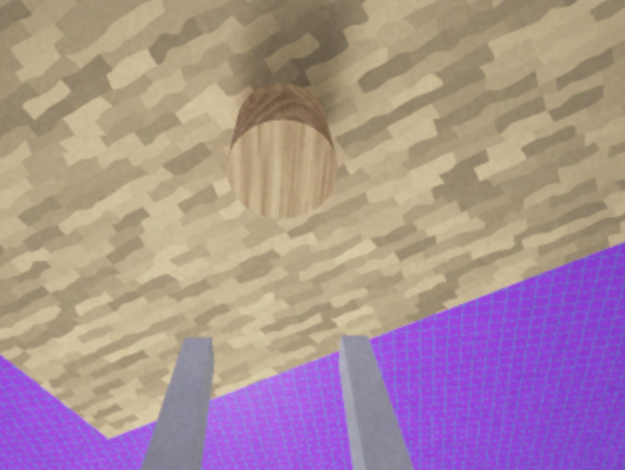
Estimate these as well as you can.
As for the spot at (40, 204) and the cylinder at (281, 153), the farther away is the spot at (40, 204).
A string stretched from the spot at (482, 241) to the cylinder at (281, 153) would measure 200mm.
The spot at (52, 102) lies at roughly 265mm from the camera.
